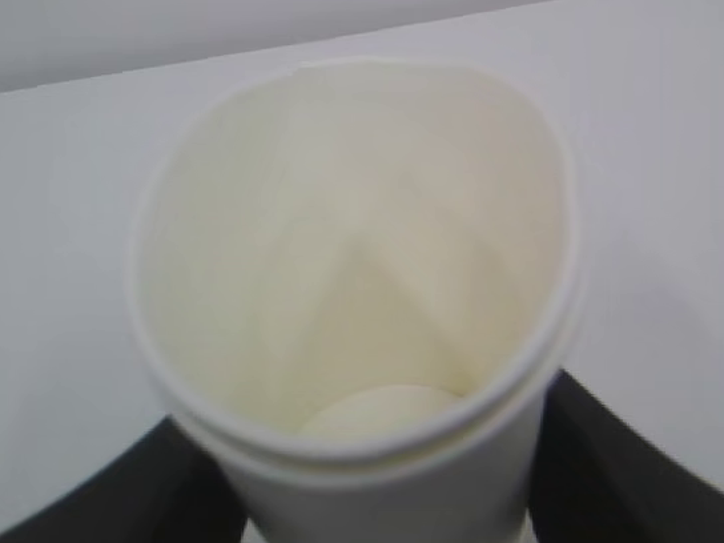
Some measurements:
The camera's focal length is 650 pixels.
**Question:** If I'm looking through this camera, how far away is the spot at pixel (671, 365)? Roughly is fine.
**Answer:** I'd say 18 cm.

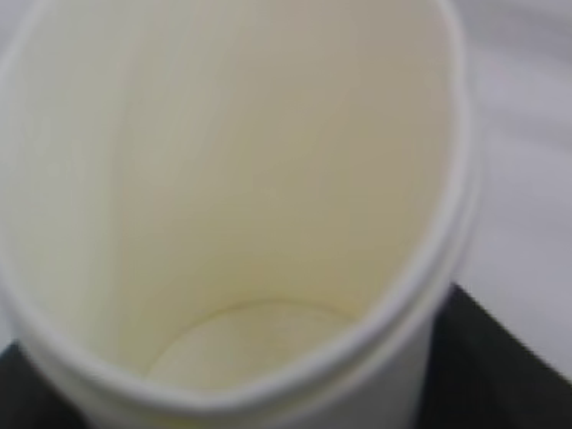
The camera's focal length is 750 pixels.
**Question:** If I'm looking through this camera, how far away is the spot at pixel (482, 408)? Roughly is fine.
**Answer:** I'd say 9 cm.

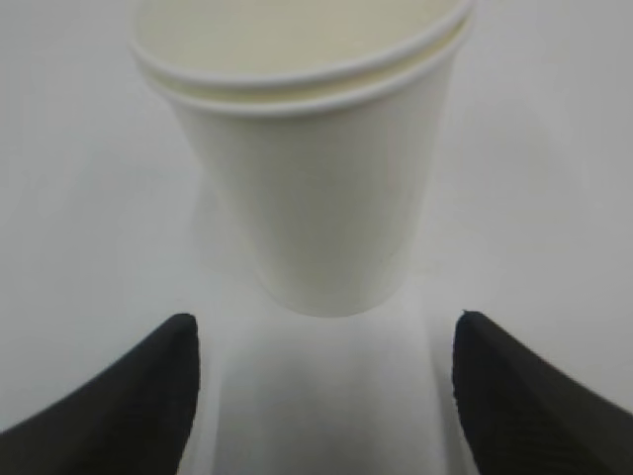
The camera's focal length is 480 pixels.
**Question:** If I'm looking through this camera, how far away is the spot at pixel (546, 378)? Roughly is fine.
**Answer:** I'd say 9 cm.

